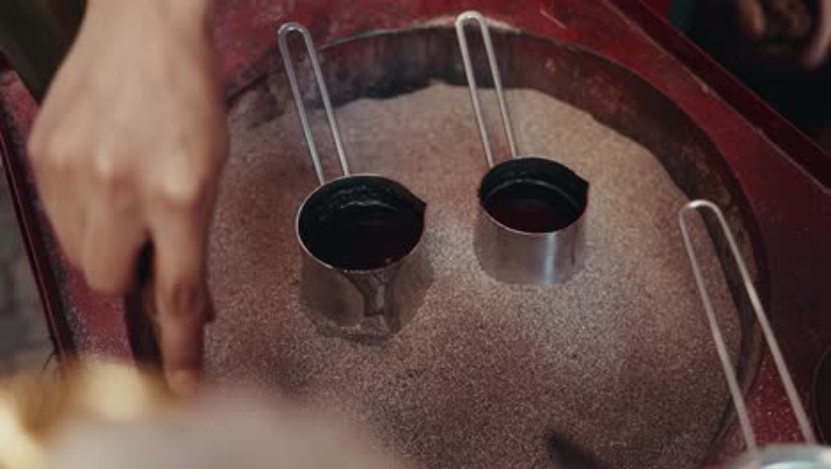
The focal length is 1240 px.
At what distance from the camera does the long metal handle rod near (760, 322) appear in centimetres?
That's 63.4 cm.

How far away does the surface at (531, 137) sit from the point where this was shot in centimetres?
Depth: 81.3 cm.

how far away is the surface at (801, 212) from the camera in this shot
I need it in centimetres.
Estimated at 70.4 cm.

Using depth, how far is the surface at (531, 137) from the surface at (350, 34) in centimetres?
approx 13.7 cm

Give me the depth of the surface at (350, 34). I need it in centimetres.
82.2 cm, roughly.

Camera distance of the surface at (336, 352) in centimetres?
Its depth is about 69.8 cm.

